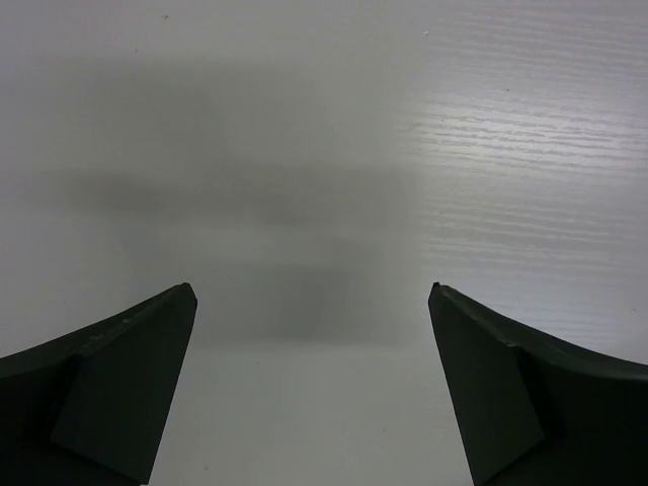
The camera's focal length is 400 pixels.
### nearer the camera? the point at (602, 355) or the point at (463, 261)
the point at (602, 355)

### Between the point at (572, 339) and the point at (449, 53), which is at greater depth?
the point at (572, 339)

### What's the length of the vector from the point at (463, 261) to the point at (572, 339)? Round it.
0.07m

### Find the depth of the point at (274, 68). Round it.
0.18m

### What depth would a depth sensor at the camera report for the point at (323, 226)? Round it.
0.20m

